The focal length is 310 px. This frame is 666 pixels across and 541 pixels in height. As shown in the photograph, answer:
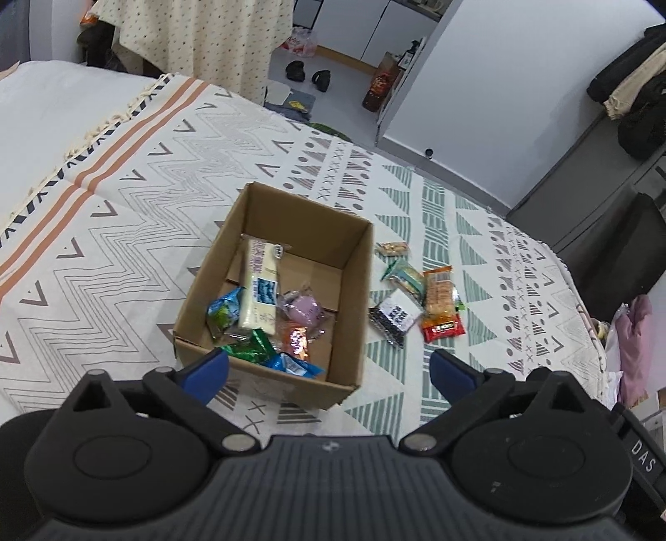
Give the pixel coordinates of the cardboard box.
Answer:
[354, 300]

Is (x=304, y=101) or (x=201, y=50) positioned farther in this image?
(x=304, y=101)

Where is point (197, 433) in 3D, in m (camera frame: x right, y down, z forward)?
(-0.032, 0.037, 0.062)

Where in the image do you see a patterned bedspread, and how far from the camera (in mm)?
(125,217), 365 mm

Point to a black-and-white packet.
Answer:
(396, 316)

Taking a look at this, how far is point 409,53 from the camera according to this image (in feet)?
4.443

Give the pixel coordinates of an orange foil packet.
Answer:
(296, 341)

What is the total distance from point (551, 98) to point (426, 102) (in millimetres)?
681

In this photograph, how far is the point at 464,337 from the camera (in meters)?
0.449

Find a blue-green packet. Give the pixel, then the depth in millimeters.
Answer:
[223, 310], 293 millimeters

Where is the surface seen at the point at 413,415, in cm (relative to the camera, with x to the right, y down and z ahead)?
(10.4, 17.1, 34.8)

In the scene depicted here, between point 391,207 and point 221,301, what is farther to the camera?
point 391,207

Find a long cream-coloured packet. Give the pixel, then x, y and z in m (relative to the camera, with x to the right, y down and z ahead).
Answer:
[260,298], at (-0.074, 0.022, 0.328)

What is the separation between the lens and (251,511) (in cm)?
4.0

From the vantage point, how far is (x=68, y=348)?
24.0cm

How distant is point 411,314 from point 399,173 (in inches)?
14.18

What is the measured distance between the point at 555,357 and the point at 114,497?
70.1 centimetres

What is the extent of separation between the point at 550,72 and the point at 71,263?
71.29 inches

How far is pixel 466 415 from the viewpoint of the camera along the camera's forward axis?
0.223 ft

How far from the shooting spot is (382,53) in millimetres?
2064

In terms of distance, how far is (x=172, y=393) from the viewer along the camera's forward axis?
3.00 inches

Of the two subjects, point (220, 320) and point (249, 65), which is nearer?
point (220, 320)

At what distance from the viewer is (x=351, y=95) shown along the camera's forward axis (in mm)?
1839
